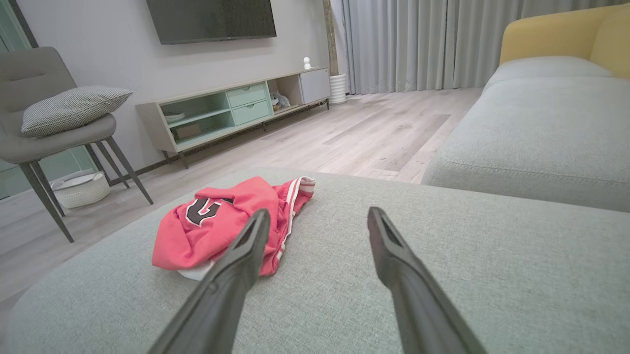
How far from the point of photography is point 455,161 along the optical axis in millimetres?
516

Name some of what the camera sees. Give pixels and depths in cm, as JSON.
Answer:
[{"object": "pillow", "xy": [74, 108], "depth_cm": 104.8}, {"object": "chair", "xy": [66, 143], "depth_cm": 106.8}, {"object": "white basket", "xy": [81, 189], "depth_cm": 147.3}, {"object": "dish", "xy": [173, 117], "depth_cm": 179.0}]

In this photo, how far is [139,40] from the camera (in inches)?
66.82

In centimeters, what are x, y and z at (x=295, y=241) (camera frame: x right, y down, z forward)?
(-2.3, 5.2, 28.1)

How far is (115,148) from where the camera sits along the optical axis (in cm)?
120.6

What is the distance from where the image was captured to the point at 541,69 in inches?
50.97

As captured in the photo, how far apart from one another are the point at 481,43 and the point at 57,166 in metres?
4.11

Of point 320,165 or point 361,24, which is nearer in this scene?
point 320,165

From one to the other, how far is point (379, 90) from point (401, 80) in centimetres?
34.4

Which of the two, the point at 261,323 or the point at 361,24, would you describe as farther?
the point at 361,24

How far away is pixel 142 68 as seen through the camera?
1.76m

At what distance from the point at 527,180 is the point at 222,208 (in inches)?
20.42

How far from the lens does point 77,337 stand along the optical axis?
0.23 meters

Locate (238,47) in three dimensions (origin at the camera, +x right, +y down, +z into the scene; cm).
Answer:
(-73.6, -143.8, 230.7)

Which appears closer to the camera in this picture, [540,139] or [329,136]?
[540,139]

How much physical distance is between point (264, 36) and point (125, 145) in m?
1.65

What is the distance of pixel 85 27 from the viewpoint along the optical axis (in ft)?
4.79

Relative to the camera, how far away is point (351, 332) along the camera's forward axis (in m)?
0.18
